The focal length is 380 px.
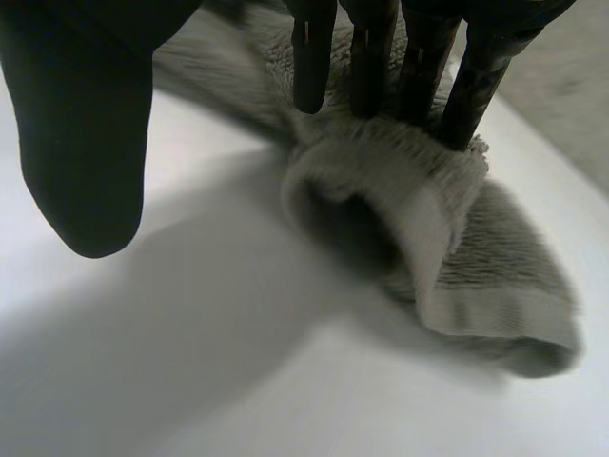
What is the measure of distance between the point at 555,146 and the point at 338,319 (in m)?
0.590

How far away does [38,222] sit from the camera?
0.133m

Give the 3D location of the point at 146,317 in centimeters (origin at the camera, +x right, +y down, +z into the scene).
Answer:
(-5.4, 3.2, 13.1)

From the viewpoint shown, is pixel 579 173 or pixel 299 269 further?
pixel 579 173

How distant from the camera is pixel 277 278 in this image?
0.164 m

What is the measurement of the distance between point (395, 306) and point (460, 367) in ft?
0.142

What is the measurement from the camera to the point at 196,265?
0.493 feet

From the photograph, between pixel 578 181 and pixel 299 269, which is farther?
pixel 578 181

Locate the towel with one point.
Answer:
(419, 200)

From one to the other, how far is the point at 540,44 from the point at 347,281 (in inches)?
23.20

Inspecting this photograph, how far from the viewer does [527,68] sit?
1.898ft

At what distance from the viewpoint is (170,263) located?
0.146m

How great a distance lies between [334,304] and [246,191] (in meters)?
0.068

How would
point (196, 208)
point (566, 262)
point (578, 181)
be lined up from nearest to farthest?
point (196, 208) < point (566, 262) < point (578, 181)

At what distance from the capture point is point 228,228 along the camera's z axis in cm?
16.8

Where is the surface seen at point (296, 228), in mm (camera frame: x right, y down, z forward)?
(-2, 1, 186)

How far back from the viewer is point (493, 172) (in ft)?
1.271

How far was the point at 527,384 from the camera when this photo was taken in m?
0.201
